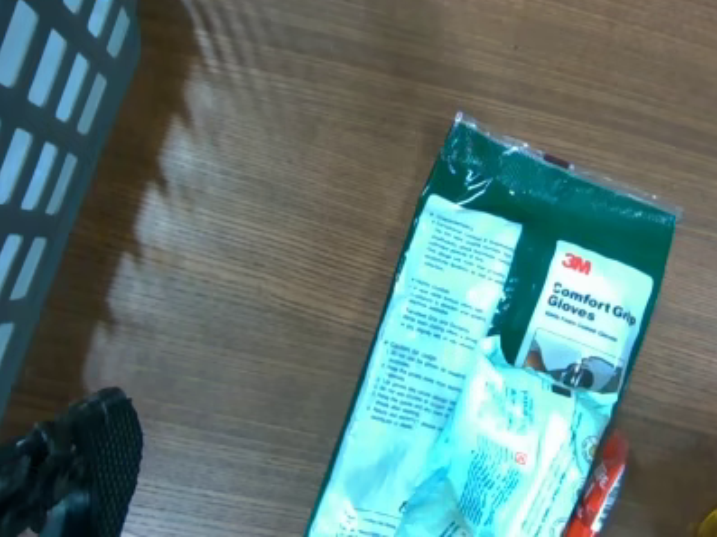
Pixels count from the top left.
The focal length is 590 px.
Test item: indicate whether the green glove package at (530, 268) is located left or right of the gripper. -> Right, I think.
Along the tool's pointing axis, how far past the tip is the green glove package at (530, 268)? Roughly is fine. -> 7 inches along the approach axis.
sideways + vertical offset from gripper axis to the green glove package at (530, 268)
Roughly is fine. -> You'd move 2 inches right and 3 inches down.
